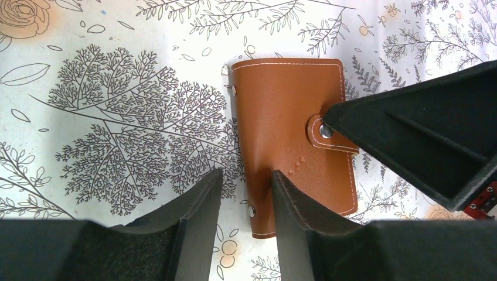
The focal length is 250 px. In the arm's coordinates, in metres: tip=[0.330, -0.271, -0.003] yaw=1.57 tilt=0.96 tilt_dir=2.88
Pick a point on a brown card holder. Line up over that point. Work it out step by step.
Brown card holder: at (287, 89)
Where the gripper would land: (246, 174)
Gap right in the image ≈ 0.024 m
Gap up in the image ≈ 0.052 m
Image right, in the arm's axes = (cos(yaw), sin(yaw)) = (cos(1.57), sin(1.57)) = (0.001, 1.000)
Image up, in the arm's axes = (-sin(yaw), cos(yaw)) = (-1.000, 0.001)
Move = gap right × image right + gap up × image up = 0.024 × (0.001, 1.000) + 0.052 × (-1.000, 0.001) = (-0.052, 0.024) m
New position = tip + move = (0.330, -0.271) + (-0.052, 0.024) = (0.278, -0.247) m
Length of the move = √((-0.052)² + 0.024²) = 0.057 m
Lined up before the move (within 0.02 m)? 0.057 ≥ 0.02, so no
